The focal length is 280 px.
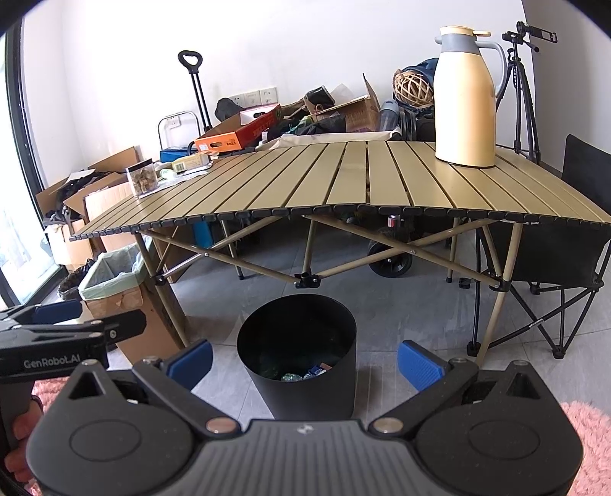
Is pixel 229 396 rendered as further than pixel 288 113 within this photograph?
No

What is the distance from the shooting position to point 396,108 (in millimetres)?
875

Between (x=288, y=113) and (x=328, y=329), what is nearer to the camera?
(x=328, y=329)

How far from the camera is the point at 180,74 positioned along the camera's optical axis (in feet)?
3.90

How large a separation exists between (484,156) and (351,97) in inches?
33.12

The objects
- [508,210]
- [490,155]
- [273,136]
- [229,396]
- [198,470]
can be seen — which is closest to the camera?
[198,470]

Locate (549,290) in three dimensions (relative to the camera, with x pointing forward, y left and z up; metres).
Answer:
(0.735, -0.865, -0.057)

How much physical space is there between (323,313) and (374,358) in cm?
26.5

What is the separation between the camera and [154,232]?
566mm

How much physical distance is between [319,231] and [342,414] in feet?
3.36

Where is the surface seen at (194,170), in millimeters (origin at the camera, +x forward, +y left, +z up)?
(786, 346, 321)

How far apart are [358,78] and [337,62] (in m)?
0.14

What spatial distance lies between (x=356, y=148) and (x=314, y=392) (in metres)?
0.61

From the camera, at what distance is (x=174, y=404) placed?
0.206 feet

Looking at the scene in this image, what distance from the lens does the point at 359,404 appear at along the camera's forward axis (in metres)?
0.64

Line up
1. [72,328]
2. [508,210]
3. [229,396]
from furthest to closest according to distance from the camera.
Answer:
[229,396] → [508,210] → [72,328]

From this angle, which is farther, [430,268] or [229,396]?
[430,268]

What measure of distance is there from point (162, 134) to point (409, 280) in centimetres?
158.6

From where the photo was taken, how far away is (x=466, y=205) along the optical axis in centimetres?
33.4

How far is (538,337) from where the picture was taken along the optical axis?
663 millimetres

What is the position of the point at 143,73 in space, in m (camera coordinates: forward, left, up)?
(1.179, 0.994, 1.229)

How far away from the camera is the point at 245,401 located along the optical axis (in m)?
0.69

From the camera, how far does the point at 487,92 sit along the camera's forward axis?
0.39m
